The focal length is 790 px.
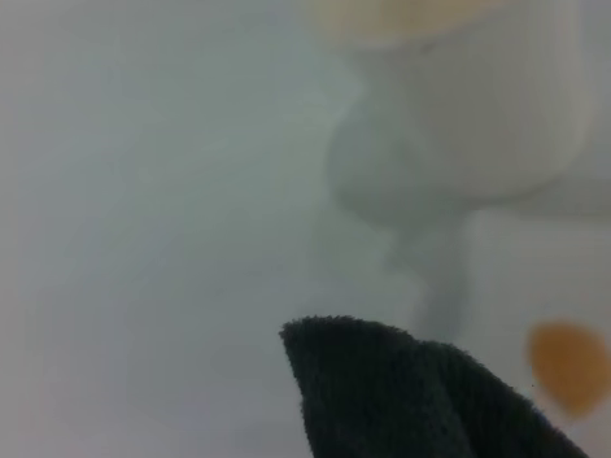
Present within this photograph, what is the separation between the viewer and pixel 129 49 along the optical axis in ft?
1.244

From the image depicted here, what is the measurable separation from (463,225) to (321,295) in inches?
1.95

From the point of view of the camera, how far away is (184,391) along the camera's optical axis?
254 mm

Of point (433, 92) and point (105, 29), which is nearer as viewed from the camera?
point (433, 92)

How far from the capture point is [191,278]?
28.0 centimetres

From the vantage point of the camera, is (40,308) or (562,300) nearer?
(562,300)

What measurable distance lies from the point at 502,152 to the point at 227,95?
0.132m

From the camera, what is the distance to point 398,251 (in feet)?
0.826

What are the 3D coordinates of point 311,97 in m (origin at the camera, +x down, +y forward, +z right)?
(-0.051, 0.308, 0.003)

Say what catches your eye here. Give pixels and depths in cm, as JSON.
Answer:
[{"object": "white cup", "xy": [457, 59], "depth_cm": 20.5}]

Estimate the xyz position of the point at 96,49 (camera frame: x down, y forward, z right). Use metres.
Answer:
(-0.090, 0.391, -0.105)

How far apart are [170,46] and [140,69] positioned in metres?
0.018

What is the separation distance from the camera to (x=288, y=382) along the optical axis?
24.1 cm

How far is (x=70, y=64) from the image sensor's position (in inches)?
15.48

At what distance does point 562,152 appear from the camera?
0.805ft

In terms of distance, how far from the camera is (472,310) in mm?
231

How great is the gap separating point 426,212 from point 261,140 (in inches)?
3.14

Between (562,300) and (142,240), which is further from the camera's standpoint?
(142,240)
